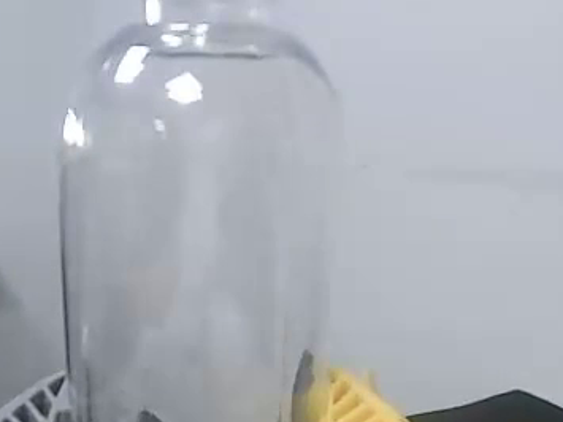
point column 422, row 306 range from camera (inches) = 25.5
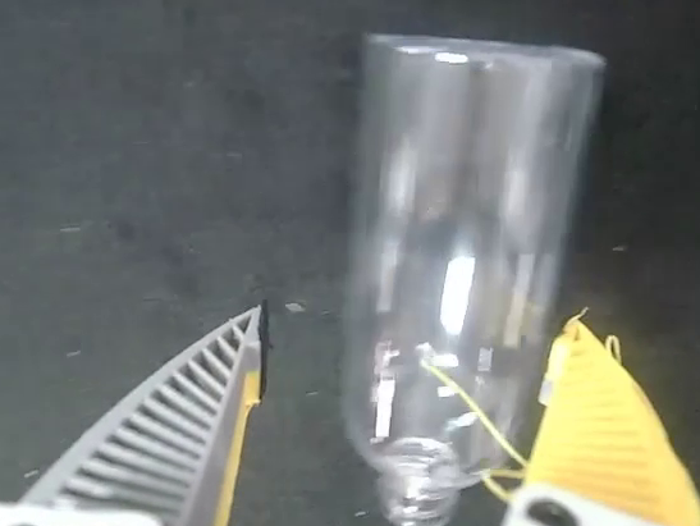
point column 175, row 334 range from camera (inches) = 6.8
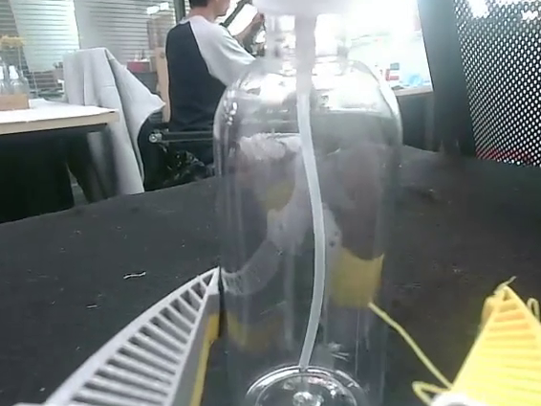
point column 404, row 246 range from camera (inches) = 9.8
